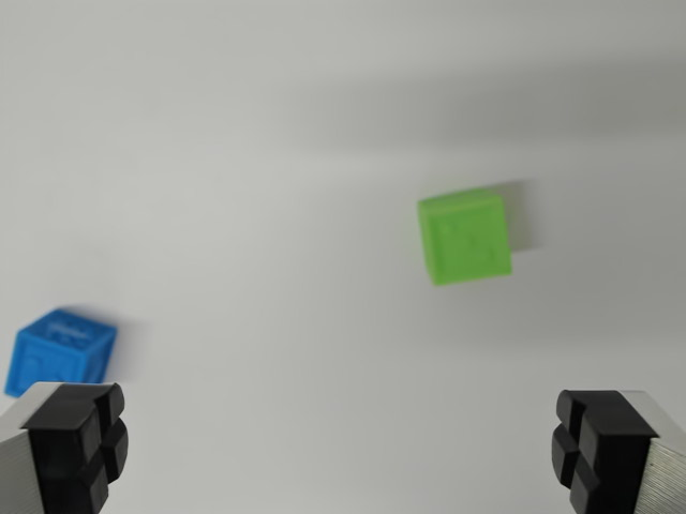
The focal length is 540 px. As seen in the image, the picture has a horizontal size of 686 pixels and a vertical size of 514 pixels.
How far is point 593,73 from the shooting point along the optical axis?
39.4 cm

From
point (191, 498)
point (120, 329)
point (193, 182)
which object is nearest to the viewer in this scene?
point (193, 182)

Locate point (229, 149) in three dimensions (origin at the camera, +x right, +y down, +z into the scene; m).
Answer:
(-0.093, -0.084, 0.416)

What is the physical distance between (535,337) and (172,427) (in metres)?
0.315

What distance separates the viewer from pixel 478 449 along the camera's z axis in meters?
0.465

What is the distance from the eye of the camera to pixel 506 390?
452 millimetres

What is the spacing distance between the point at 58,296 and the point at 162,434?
0.145 meters

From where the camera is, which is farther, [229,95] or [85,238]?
[85,238]

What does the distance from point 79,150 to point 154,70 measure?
8.6cm

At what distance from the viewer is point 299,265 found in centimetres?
43.4

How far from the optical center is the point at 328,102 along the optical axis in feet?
1.330

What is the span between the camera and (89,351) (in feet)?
1.350

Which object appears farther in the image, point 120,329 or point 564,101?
point 120,329

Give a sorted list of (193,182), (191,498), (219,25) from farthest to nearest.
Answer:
1. (191,498)
2. (193,182)
3. (219,25)

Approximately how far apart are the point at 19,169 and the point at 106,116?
0.272 ft

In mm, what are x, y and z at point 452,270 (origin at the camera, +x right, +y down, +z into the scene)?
(70, 8, 377)

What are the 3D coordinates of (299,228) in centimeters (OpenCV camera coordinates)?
(-4.1, -2.4, 42.7)

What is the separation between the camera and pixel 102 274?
44.1cm

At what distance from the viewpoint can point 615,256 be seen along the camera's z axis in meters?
0.424

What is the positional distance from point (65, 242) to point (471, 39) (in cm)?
34.9

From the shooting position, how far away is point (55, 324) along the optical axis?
1.407 feet

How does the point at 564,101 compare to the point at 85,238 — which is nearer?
the point at 564,101

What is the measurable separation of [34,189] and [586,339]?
1.488 ft
